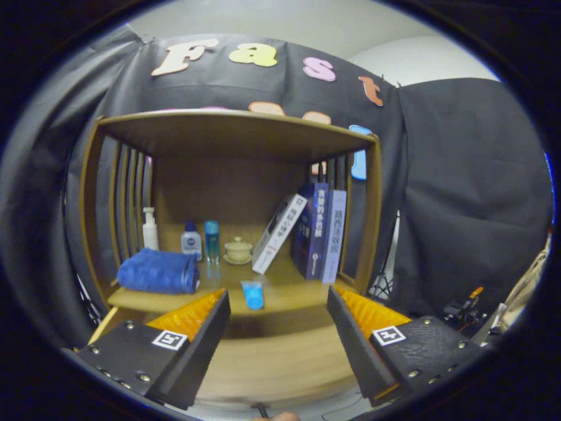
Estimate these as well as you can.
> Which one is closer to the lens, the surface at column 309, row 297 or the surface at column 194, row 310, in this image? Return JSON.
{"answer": "surface at column 194, row 310"}
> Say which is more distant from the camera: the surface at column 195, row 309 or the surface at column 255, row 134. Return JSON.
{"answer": "surface at column 255, row 134"}
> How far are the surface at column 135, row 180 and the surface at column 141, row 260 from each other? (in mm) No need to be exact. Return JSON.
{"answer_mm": 230}
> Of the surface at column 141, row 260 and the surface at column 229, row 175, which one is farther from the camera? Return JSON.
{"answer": "surface at column 229, row 175"}
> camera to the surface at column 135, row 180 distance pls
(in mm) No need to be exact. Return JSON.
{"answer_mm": 384}
